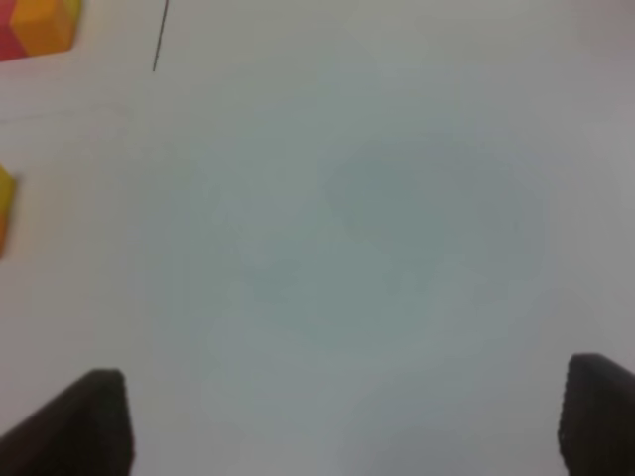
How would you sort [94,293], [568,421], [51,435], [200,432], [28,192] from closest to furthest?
[51,435]
[568,421]
[200,432]
[94,293]
[28,192]

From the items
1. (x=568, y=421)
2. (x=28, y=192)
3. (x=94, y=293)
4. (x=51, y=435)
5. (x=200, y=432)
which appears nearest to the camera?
(x=51, y=435)

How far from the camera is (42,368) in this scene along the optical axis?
1.287 feet

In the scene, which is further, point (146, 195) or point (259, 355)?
point (146, 195)

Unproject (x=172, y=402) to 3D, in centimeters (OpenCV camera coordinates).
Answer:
(-9.0, 9.9, 36.9)

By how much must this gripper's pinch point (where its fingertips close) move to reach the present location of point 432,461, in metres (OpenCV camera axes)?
(0.059, 0.092, 0.213)

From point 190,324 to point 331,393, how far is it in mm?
106

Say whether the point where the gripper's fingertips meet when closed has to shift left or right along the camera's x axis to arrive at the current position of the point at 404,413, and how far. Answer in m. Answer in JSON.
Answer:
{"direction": "right", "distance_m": 0.046}

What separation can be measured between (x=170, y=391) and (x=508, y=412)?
20.1 centimetres

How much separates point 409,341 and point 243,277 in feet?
0.398

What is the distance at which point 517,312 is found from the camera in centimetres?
37.8

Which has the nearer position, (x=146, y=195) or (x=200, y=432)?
(x=200, y=432)

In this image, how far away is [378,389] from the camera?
0.360 m

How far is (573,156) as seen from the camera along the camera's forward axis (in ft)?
1.459

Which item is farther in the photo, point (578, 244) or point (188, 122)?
point (188, 122)

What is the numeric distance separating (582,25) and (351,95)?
21.1cm

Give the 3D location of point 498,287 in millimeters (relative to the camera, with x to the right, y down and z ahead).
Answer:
(115, 31, 390)

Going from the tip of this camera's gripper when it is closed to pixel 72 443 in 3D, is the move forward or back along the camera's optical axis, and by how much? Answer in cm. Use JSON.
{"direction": "back", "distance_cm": 2.8}

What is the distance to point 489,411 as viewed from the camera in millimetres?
346

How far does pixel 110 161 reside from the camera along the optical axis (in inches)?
19.44

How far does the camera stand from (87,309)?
0.414 metres

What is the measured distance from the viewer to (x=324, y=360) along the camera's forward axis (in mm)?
374

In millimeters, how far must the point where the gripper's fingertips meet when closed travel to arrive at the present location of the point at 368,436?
241

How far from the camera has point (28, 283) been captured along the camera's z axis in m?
0.433

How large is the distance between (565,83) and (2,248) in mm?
452

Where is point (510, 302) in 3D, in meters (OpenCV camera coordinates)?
(0.120, 0.040, 0.383)

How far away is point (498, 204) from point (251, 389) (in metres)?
0.212
